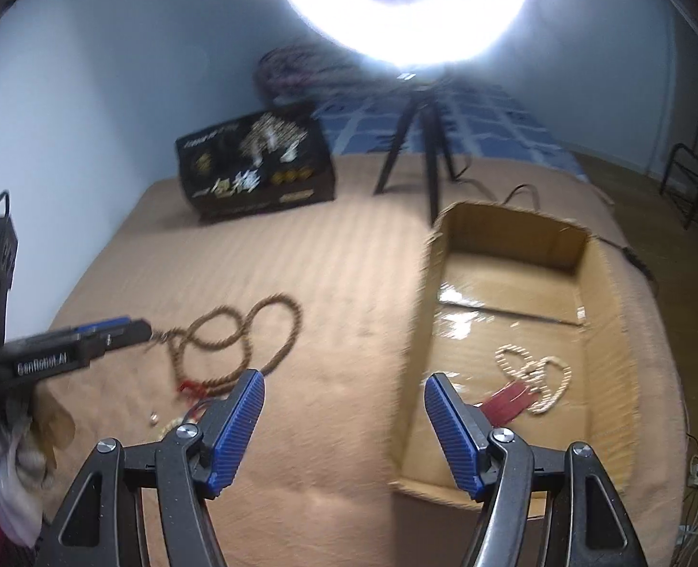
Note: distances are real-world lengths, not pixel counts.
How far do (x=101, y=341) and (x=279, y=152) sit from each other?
1.109 ft

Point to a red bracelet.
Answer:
[512, 402]

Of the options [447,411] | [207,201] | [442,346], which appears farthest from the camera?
[207,201]

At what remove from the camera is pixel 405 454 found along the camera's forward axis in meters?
0.187

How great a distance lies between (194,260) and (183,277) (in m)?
0.033

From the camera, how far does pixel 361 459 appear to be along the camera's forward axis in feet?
0.637

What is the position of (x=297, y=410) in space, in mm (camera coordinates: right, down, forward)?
(-42, 105, 227)

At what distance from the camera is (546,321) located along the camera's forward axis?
237 millimetres

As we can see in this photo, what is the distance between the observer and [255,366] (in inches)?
10.25

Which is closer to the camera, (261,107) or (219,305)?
(219,305)

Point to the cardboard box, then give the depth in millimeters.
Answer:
(520, 231), 273 millimeters

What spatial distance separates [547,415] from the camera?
18.1cm

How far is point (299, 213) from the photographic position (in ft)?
1.391

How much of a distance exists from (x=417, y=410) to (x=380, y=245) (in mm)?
202

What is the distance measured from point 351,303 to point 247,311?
0.377 ft

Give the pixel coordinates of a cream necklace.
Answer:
(538, 376)

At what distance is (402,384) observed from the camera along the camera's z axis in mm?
172

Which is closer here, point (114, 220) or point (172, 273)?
point (172, 273)

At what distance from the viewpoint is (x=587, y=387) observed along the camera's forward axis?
18.5 centimetres

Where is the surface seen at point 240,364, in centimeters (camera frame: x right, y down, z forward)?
(-10.4, 7.7, 26.1)
